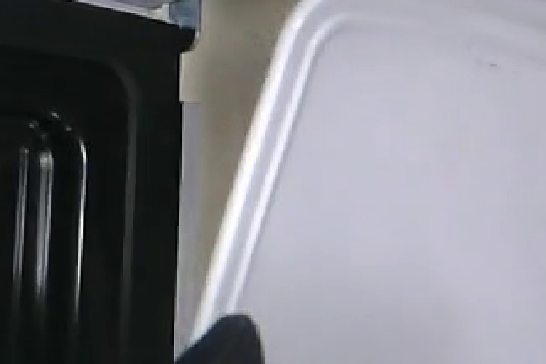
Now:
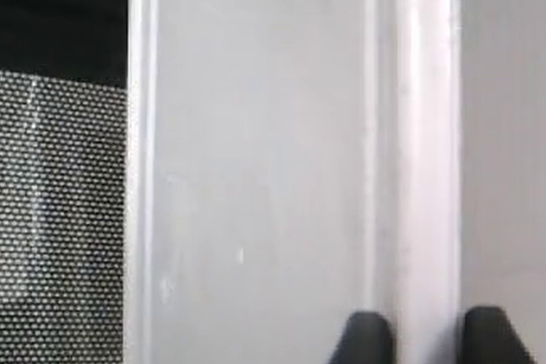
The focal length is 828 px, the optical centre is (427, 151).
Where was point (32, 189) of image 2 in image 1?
out of view
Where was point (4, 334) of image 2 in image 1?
out of view
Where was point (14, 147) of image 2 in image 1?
out of view
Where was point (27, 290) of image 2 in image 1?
out of view
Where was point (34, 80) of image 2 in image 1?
out of view
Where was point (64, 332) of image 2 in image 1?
out of view
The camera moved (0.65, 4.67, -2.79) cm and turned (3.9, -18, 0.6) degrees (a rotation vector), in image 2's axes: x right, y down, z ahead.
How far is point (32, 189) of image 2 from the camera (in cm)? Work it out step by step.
In image 1: out of view, so can't triangulate
Depth ≈ 29.4 cm
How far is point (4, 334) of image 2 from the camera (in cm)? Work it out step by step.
In image 1: out of view, so can't triangulate
Depth ≈ 28.3 cm
